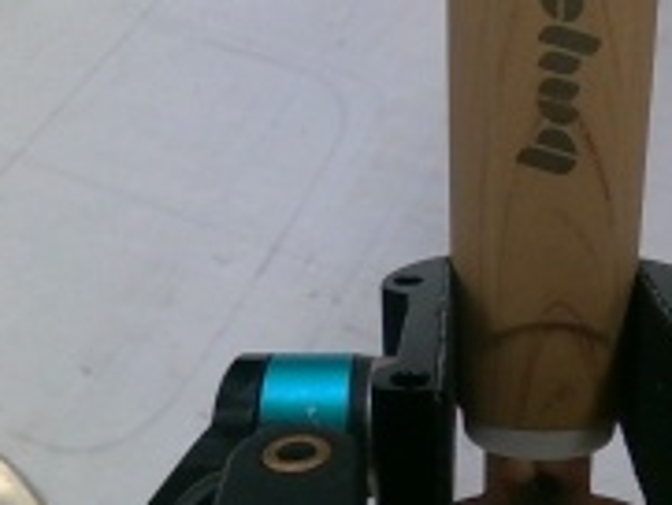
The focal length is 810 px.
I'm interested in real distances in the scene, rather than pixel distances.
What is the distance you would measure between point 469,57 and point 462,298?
0.081 ft

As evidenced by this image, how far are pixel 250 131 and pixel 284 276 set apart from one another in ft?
0.196

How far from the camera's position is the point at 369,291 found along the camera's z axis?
232 mm

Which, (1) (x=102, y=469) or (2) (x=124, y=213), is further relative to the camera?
(2) (x=124, y=213)

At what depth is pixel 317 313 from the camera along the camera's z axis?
231mm

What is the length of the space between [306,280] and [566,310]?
16.2cm

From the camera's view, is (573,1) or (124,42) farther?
(124,42)

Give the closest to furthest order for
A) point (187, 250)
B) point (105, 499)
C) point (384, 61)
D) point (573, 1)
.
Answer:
point (573, 1)
point (105, 499)
point (187, 250)
point (384, 61)

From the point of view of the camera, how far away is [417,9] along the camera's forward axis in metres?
0.295

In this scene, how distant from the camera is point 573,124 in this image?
76 millimetres

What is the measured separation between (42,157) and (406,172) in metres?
0.122

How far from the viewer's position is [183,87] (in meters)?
0.292

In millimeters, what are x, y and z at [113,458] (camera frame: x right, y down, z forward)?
(-57, 54, 219)

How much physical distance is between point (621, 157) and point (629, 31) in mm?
12

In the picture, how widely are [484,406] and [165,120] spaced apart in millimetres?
221

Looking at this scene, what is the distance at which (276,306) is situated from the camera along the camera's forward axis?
235mm

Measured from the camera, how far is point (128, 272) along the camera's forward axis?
0.828 ft

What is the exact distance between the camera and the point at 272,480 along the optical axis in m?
0.066

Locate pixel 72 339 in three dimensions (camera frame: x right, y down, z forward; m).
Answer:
(-0.074, 0.025, 0.243)

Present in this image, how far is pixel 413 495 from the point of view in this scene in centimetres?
7.5

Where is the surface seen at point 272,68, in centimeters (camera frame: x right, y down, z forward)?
(-2.1, -6.4, 29.0)

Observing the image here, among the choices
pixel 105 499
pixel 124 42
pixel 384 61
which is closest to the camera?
pixel 105 499

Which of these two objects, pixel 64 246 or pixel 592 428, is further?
pixel 64 246
